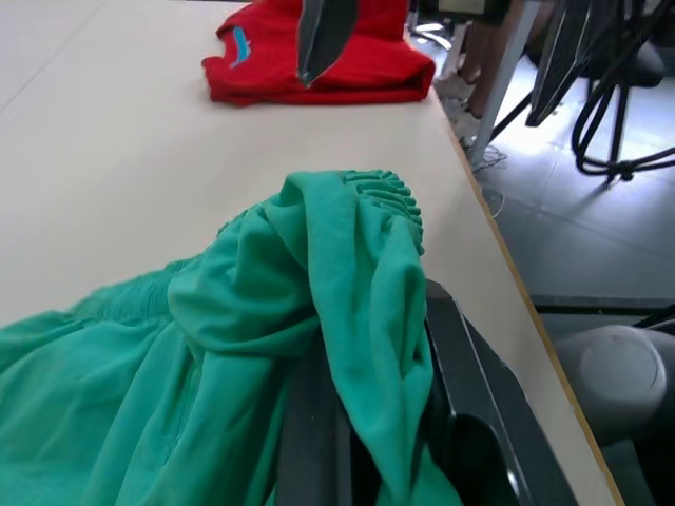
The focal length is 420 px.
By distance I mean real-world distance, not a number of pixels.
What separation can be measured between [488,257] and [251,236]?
0.736ft

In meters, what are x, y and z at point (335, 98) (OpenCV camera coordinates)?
(-0.001, -0.149, 0.400)

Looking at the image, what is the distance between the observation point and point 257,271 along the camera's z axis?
0.081 metres

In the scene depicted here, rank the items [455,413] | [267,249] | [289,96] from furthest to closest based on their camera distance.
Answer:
[289,96] → [267,249] → [455,413]

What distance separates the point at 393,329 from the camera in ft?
0.208

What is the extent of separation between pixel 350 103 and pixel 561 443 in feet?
1.086

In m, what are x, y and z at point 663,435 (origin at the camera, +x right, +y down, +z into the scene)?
(0.262, 0.147, 0.328)

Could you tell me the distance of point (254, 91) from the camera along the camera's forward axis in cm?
38.9

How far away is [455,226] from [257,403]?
0.242 meters

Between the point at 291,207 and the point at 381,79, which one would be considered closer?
the point at 291,207

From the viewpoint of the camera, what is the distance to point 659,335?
0.352 metres

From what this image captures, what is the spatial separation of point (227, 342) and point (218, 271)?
0.62 inches

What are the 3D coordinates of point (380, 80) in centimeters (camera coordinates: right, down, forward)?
(4.2, -16.6, 40.0)

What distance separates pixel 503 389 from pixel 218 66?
1.369 ft

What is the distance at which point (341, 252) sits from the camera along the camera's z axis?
70mm

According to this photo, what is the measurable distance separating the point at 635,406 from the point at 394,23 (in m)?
0.410

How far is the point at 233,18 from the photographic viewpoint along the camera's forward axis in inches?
18.27

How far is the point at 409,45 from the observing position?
419mm

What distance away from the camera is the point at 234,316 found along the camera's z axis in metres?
0.079

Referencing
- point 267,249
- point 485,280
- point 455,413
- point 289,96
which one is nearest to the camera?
point 455,413

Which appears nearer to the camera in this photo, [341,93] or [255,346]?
[255,346]

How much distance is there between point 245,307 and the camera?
0.261 feet

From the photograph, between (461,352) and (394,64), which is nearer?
(461,352)
